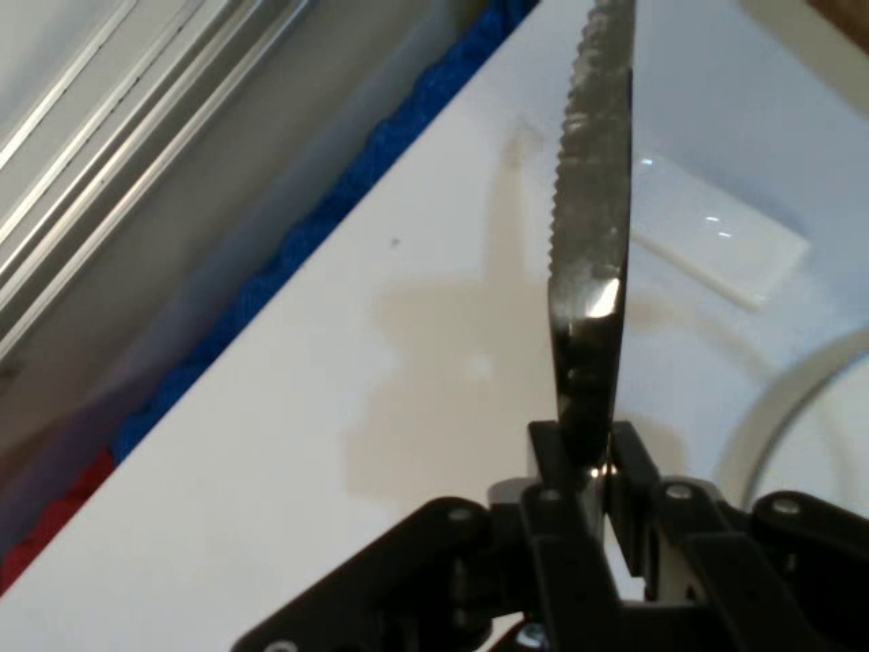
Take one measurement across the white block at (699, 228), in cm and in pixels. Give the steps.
Actual span: about 3.3 cm
Opposite edges: (677, 266), (723, 191)
Apparent span = sqrt((723 - 677)^2 + (266 - 191)^2) = 88 px
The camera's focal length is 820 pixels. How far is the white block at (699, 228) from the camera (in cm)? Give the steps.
Depth = focal length * actual span / apparent span = 820 * 3.3 / 88 = 30.8 cm
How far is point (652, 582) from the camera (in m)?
0.140
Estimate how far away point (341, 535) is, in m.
0.365
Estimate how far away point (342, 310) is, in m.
0.375
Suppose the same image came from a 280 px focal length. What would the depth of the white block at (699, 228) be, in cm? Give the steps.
Depth = focal length * actual span / apparent span = 280 * 3.3 / 88 = 10.5 cm
